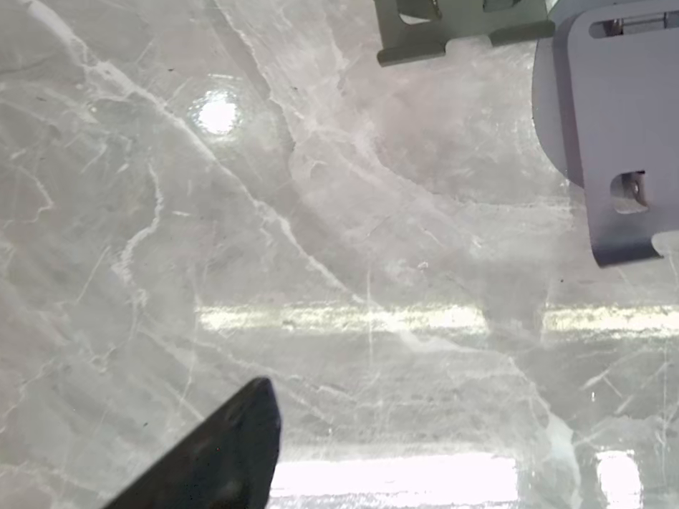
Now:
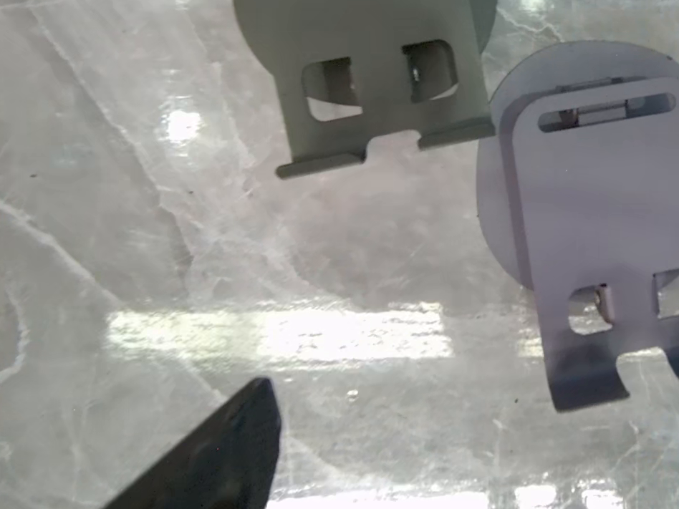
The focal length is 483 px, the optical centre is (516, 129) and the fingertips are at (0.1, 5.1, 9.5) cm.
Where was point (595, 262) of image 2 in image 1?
[635, 151]
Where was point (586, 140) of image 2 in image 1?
[630, 46]
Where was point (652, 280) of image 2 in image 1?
out of view
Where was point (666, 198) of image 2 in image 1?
out of view
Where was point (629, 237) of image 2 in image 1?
[665, 132]
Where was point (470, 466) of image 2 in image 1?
[521, 335]
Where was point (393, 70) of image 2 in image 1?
out of view
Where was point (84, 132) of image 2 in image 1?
[212, 35]
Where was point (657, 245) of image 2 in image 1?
out of view
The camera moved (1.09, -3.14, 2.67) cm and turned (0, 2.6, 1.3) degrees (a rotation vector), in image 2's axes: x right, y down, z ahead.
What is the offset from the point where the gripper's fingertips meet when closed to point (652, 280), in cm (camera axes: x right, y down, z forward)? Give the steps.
Same point in image 1: out of view, so can't triangulate
Depth ≈ 15.2 cm
Right of the camera ≈ 4.3 cm
Down from the camera ≈ 4.5 cm
Offset = (right, down, depth) − fingertips = (4.3, 4.5, 15.2) − (0.1, 5.1, 9.5) = (4.2, -0.6, 5.7) cm
Is that point where the fingertips would close? no
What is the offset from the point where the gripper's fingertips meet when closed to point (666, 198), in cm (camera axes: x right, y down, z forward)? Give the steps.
Same point in image 1: out of view, so can't triangulate
Depth ≈ 15.1 cm
Right of the camera ≈ 4.7 cm
Down from the camera ≈ 2.0 cm
Offset = (right, down, depth) − fingertips = (4.7, 2.0, 15.1) − (0.1, 5.1, 9.5) = (4.6, -3.1, 5.6) cm
Is that point where the fingertips would close? no
